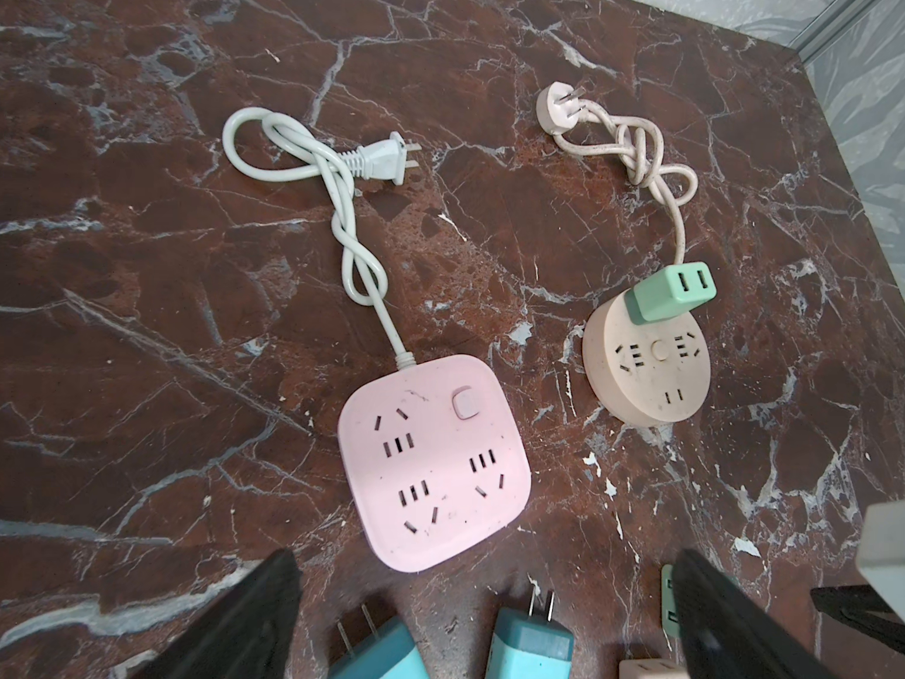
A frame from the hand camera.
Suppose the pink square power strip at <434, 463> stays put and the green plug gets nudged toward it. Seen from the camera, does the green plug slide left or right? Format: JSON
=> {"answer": "left"}
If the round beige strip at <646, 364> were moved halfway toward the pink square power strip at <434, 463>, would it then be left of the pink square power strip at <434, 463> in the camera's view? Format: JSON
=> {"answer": "no"}
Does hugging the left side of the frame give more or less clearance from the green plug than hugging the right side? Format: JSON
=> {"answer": "more"}
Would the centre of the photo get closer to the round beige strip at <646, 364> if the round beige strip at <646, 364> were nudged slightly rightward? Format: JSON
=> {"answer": "no"}
